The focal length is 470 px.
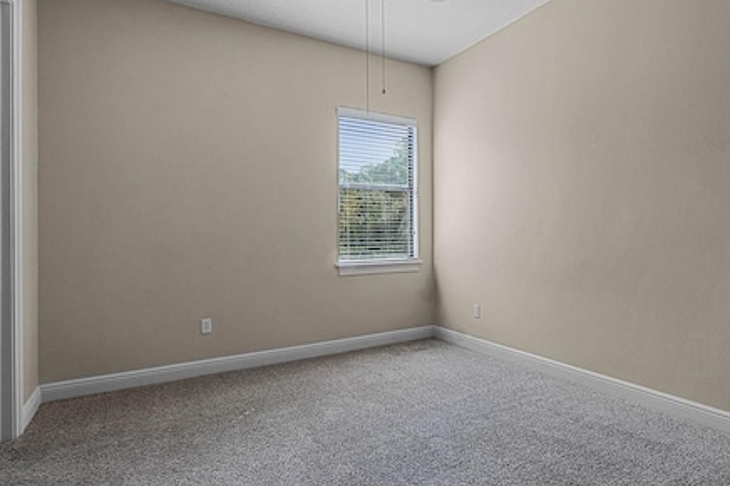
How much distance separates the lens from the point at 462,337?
4.41m

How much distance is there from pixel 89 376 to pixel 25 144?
61.1 inches

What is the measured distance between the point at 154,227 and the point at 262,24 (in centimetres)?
185

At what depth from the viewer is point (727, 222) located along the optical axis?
228cm

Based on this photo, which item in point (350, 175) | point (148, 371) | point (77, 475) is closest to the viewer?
point (77, 475)

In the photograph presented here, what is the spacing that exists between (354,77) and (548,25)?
1802 mm

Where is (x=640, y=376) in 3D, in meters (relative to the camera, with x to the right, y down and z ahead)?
(1.75, 0.84, 2.77)

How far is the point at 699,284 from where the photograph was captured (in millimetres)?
2427

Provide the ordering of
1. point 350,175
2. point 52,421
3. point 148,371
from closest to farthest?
point 52,421, point 148,371, point 350,175

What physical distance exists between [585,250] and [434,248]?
1875mm

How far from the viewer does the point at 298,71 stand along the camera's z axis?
4173mm

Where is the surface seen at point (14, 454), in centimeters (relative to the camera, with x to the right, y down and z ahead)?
(-168, 103, 258)

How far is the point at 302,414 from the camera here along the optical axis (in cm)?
292

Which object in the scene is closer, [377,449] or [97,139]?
[377,449]

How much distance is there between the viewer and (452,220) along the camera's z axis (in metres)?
4.58

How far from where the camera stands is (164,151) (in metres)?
3.72

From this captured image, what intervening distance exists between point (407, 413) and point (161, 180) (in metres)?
2.45

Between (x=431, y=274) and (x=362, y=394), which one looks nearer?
(x=362, y=394)

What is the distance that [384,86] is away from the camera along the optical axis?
179 inches

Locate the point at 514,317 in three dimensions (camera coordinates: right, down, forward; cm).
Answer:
(127, 63, 382)

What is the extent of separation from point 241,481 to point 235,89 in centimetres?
292

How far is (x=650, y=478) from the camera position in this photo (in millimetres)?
1925
